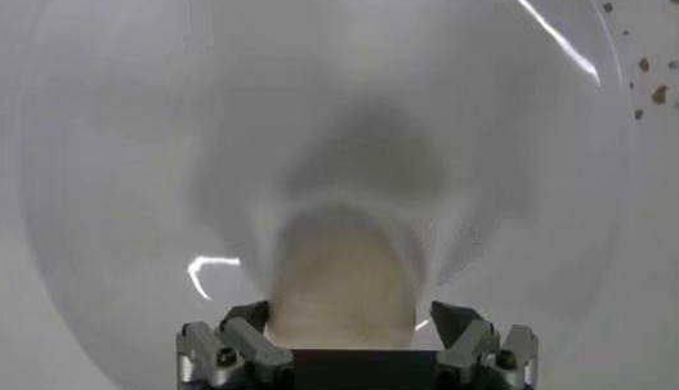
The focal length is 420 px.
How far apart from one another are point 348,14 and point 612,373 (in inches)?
10.77

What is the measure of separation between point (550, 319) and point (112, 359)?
258mm

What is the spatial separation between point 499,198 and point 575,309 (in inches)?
3.35

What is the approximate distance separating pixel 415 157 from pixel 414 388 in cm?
13.6

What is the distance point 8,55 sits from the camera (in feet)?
0.740

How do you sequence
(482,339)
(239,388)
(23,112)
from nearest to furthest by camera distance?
(239,388) < (482,339) < (23,112)

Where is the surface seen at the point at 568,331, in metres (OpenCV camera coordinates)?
(0.141, 0.084, 0.258)

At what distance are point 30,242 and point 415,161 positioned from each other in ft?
0.698

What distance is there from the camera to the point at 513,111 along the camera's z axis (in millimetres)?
243

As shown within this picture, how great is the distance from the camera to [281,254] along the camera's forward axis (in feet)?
0.787

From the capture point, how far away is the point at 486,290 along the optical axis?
252mm

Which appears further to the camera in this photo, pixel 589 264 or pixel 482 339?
pixel 589 264

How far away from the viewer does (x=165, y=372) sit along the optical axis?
0.773ft

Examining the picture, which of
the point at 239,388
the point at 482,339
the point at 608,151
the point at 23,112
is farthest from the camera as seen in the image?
the point at 608,151

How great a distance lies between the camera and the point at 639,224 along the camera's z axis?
0.260 metres

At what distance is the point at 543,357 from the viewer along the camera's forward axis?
25.7cm

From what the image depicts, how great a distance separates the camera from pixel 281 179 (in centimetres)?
23.8

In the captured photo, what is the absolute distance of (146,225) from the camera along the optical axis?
0.761 ft

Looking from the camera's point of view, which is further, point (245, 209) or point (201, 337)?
point (245, 209)

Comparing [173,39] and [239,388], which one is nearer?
[239,388]

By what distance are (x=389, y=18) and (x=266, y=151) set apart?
3.91 inches

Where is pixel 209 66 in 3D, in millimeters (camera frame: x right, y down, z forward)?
(-70, -69, 228)

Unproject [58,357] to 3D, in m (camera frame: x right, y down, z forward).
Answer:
(-0.165, 0.095, 0.239)
